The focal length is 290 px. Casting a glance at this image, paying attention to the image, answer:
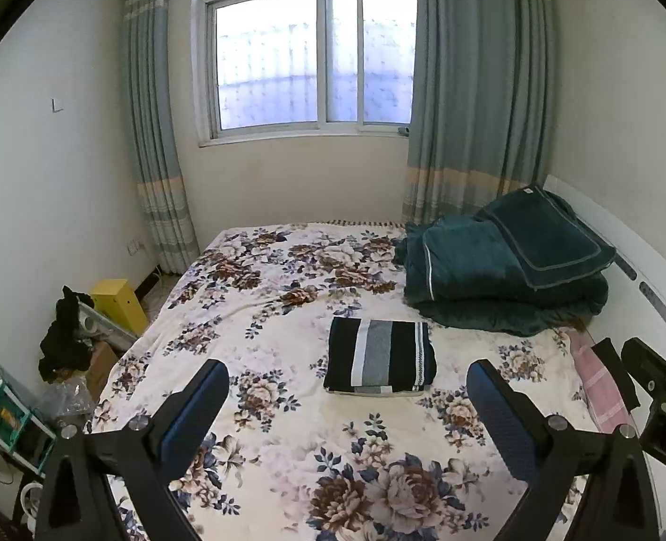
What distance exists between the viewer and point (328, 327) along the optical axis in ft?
3.087

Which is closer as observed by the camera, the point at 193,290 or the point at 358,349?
the point at 358,349

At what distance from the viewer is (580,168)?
956mm

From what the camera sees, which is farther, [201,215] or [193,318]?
[201,215]

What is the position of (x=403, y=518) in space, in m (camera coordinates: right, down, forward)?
(0.142, 0.529, 0.433)

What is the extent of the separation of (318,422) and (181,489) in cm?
40.6

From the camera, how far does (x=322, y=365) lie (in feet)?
2.666

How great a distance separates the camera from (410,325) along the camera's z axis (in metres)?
0.794

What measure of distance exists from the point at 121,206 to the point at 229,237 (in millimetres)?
933

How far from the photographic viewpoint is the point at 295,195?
1.688 metres

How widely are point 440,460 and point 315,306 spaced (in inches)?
25.79

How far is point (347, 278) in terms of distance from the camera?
1.137 meters

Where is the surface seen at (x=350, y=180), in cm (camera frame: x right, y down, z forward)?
(9.5, -51.2, 159.3)

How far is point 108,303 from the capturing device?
1297mm

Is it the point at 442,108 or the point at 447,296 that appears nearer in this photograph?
the point at 447,296

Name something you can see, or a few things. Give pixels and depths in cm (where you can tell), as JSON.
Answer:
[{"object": "folded striped garment", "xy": [379, 361], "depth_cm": 70.4}, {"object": "yellow box", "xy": [117, 302], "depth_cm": 128.7}, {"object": "white headboard", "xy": [650, 286]}, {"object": "window", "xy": [311, 54]}, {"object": "black garment", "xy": [63, 333]}, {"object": "flowered bedspread", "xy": [259, 295], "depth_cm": 107.8}]

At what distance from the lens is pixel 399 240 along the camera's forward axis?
133.8 cm

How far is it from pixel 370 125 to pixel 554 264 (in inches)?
48.76
